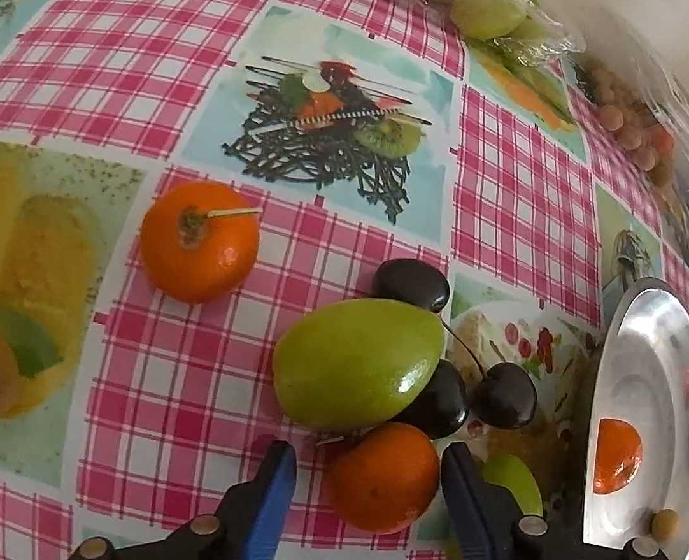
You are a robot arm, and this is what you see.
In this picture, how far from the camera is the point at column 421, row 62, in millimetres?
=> ~201 mm
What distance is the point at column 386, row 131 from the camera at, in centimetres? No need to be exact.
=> ~17 cm
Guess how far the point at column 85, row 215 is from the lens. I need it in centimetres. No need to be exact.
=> ~12 cm
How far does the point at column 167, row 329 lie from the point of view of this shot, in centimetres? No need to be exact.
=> ~12 cm
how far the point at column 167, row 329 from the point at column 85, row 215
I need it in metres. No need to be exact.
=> ~0.05 m
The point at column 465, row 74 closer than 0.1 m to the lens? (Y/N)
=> N
